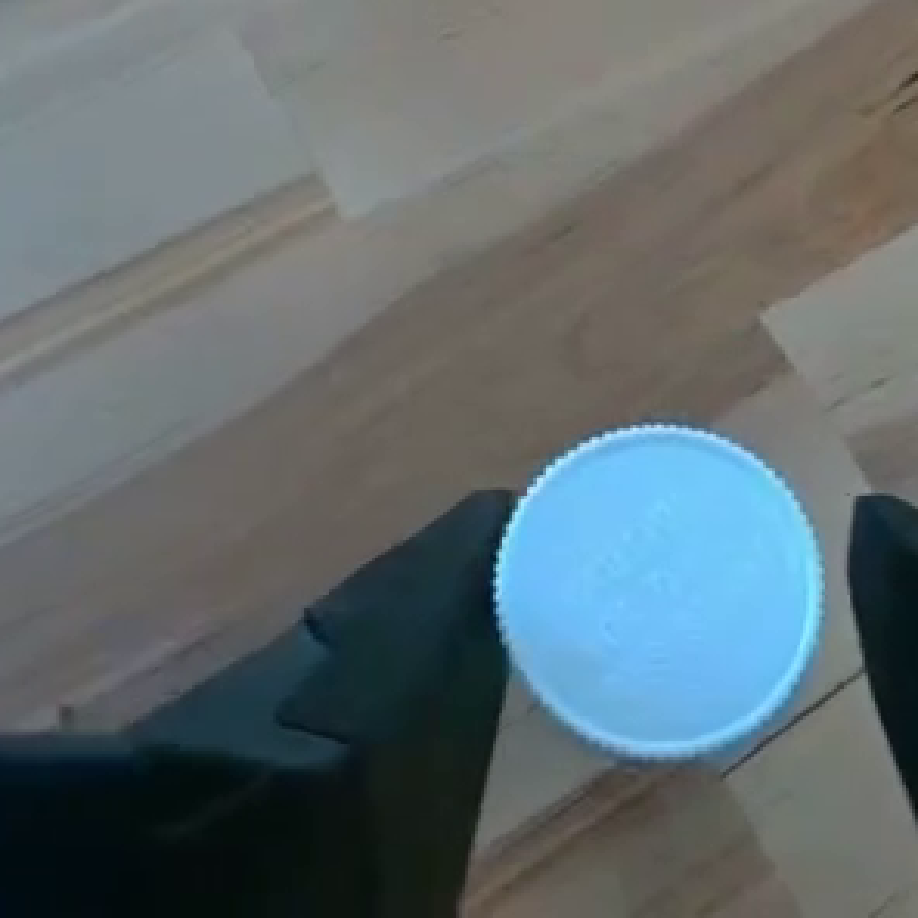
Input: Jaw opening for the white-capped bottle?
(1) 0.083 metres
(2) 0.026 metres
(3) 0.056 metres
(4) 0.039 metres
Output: 2
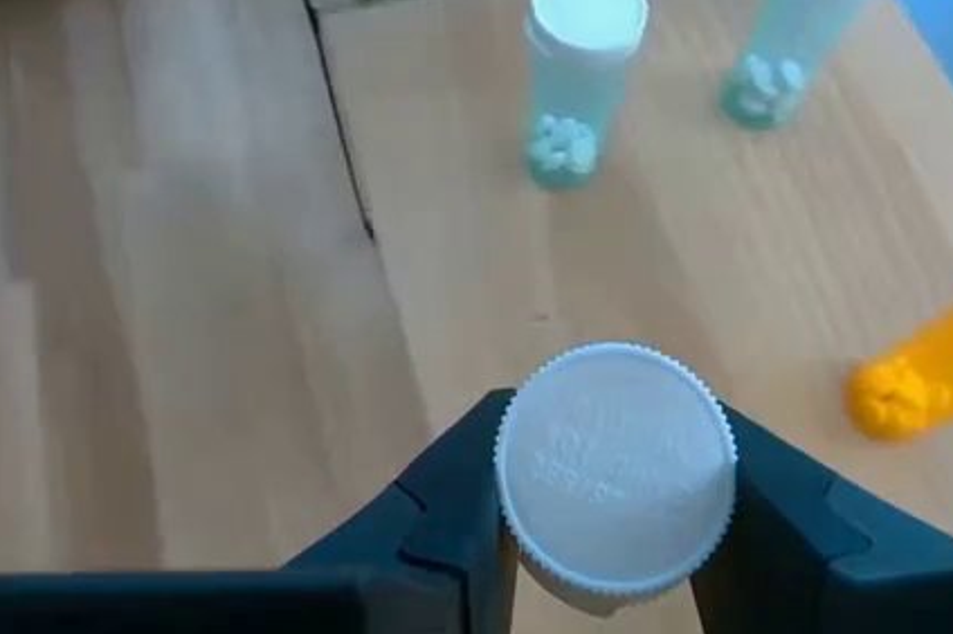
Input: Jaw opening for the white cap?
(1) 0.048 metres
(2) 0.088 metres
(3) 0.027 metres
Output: 3
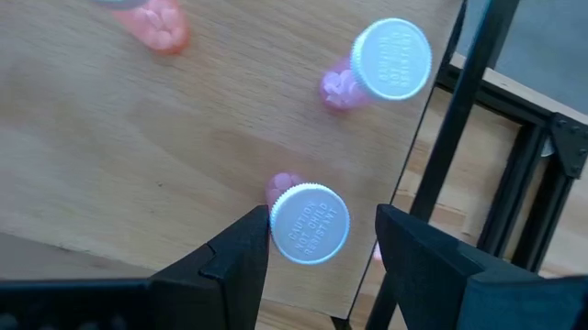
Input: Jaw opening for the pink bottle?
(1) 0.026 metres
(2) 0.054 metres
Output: 1
